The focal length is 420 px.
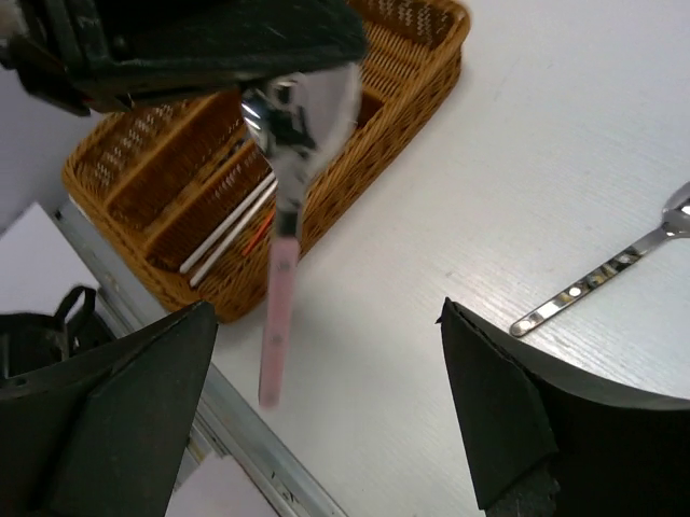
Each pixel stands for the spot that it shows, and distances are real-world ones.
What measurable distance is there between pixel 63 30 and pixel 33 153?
0.55m

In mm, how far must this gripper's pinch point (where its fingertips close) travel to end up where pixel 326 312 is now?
242

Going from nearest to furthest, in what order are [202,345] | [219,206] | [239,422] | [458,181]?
1. [202,345]
2. [239,422]
3. [458,181]
4. [219,206]

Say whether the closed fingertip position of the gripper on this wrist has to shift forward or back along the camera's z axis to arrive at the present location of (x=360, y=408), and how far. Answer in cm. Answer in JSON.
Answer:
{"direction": "forward", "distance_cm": 20.1}

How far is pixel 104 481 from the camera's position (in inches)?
3.22

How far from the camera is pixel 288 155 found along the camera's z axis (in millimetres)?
147

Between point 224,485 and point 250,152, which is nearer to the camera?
point 224,485

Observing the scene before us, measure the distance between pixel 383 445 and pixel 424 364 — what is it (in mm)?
72

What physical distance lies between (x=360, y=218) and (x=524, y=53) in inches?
9.60

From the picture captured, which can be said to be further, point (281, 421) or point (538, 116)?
point (538, 116)

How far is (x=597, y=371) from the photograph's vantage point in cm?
31.3

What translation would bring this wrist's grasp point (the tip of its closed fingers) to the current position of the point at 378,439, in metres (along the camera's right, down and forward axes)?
(0.033, 0.124, 0.188)

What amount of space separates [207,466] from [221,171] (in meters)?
0.27

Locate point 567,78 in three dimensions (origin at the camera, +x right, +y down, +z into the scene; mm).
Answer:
(217, -183, 409)

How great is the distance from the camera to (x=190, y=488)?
1.178 feet

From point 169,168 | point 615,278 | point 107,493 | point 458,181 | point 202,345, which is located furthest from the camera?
point 169,168

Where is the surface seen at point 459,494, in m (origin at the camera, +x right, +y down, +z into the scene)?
(0.084, 0.170, 0.308)

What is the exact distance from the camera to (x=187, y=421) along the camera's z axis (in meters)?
0.12

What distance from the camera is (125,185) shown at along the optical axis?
0.44 meters

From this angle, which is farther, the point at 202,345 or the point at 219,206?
the point at 219,206

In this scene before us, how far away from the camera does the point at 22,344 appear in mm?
303

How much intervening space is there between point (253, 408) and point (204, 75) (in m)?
0.32

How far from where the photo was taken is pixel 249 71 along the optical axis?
122mm

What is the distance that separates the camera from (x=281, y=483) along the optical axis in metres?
0.35

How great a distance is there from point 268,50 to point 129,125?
453 mm

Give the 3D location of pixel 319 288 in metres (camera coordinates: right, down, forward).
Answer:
(-0.024, 0.022, 0.401)

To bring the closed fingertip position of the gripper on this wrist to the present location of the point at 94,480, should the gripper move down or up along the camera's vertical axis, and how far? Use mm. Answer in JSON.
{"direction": "down", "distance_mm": 24}
